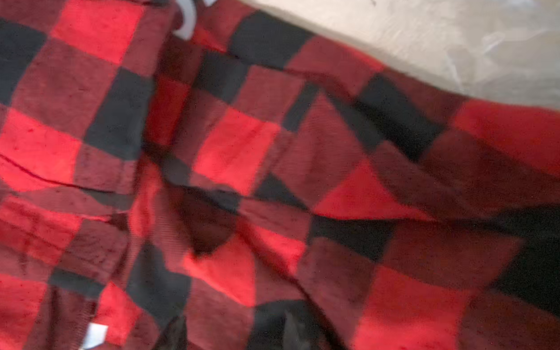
(1) Estimate, in the real 3D scene, the distance from point (335,158) to point (125,221).
Solution: 12.0 centimetres.
(2) Given point (125,221) and point (335,158), return the one farther from the camera.
Solution: Point (125,221).
(3) Can you estimate how far point (90,102) is from point (199,98)?
Solution: 5.3 centimetres.
(4) i need the depth for point (343,231)
Solution: 14.9 centimetres.
